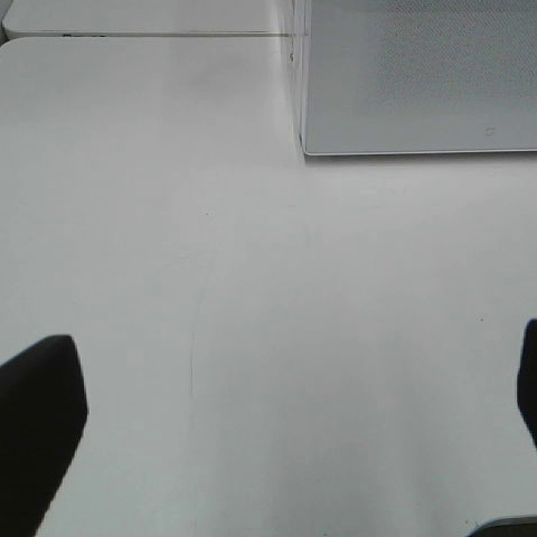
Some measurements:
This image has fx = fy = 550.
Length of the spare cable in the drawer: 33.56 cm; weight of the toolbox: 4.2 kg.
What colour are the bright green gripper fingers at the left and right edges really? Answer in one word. Black
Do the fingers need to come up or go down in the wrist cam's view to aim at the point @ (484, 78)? up
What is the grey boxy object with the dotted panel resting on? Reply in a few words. on the white tabletop
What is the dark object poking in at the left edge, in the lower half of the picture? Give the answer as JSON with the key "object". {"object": "gripper finger"}
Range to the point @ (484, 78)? 48 centimetres
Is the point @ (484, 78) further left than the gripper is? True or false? false
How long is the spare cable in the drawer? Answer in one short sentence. The spare cable is 33.56 cm long.
